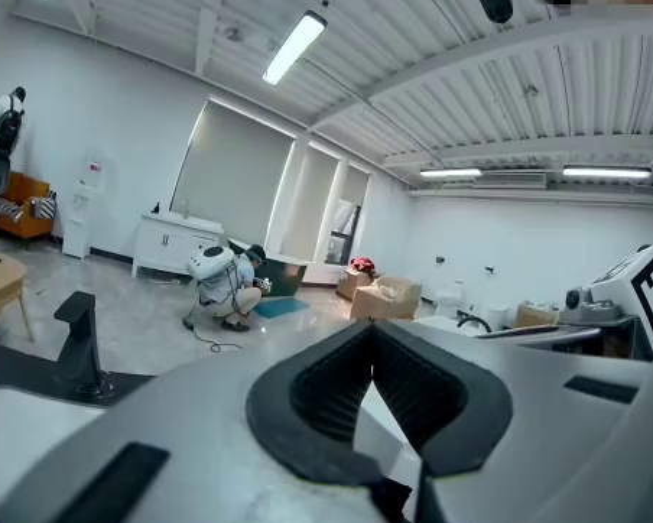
Question: What's the camera's distance to pixel 299,74?
A) 1.45 meters
B) 4.76 meters
C) 3.20 meters
D) 2.15 meters
Answer: D

Question: What's the z-distance of pixel 321,304 from the camera?
A) 3.54 meters
B) 0.44 meters
C) 0.89 meters
D) 1.77 meters
Answer: A

Question: Pixel 278,101 or pixel 276,149: which one is nearer the camera?
A) pixel 278,101
B) pixel 276,149
Answer: A

Question: Looking at this photo, what's the depth of pixel 487,159?
A) 0.94 meters
B) 1.63 meters
C) 0.55 meters
D) 2.81 meters
Answer: D

Question: For this image, determine the depth of pixel 246,215.
A) 4.95 meters
B) 3.47 meters
Answer: B

Question: distance from pixel 278,101 to pixel 304,178?
A) 1.39 meters
B) 6.64 meters
C) 3.04 meters
Answer: A

